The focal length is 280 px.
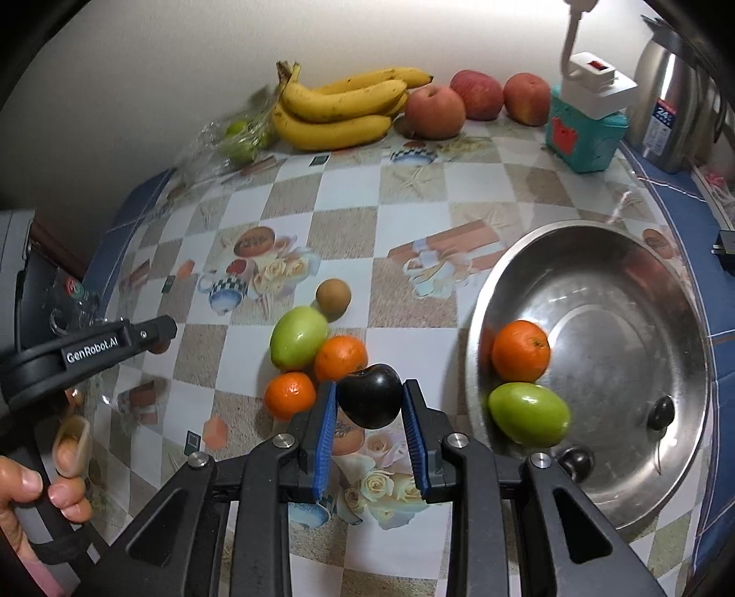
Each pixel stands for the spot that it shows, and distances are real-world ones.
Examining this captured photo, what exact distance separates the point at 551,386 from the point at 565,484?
132 millimetres

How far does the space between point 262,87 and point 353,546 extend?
61.2 centimetres

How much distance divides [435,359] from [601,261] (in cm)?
17.1

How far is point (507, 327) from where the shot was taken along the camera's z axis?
161mm

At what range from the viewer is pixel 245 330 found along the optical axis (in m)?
0.238

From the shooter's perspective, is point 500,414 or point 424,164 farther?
point 424,164

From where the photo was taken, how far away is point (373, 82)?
27.1 centimetres

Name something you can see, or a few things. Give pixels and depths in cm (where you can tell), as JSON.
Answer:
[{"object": "steel bowl", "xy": [662, 285]}, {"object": "green fruit", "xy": [528, 414], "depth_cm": 13.3}, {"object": "dark plum-like fruit", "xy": [370, 396], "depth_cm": 11.3}]

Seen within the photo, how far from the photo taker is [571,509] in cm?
4.6

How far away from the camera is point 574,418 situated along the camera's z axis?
149mm

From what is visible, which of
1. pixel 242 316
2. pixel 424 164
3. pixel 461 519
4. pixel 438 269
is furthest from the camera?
pixel 424 164

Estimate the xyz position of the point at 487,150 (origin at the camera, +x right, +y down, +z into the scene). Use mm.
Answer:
(139, -189, 260)

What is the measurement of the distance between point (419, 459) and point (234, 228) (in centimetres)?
31.6

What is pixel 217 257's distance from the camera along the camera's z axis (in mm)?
285

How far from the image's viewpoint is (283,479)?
0.067 metres

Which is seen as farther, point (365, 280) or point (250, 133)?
point (250, 133)

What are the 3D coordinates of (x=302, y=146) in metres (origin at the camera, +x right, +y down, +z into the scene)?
(-0.083, -0.222, 0.315)

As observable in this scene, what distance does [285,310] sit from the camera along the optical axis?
236mm
